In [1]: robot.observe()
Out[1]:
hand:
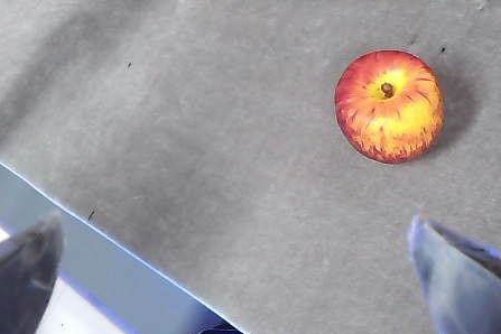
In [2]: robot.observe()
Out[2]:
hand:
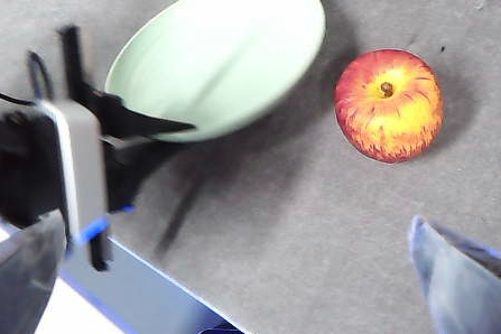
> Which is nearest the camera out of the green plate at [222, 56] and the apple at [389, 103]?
the apple
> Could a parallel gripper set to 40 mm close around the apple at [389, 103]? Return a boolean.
false
